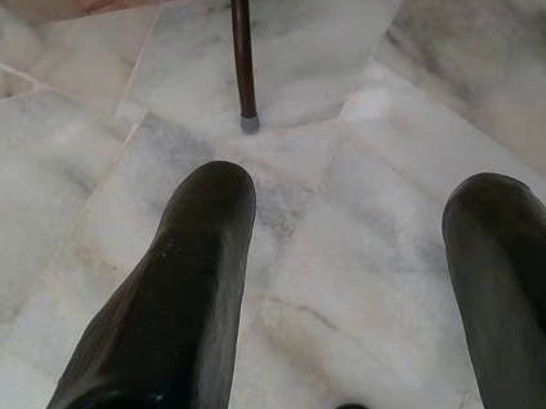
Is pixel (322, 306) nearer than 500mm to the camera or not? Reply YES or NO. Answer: NO
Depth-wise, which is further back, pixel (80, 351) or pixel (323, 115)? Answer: pixel (323, 115)
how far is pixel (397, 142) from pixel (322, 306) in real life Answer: 250mm
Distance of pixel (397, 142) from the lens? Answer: 727mm
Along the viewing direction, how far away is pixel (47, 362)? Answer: 703mm
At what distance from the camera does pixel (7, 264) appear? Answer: 739mm
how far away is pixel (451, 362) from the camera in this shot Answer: 655mm
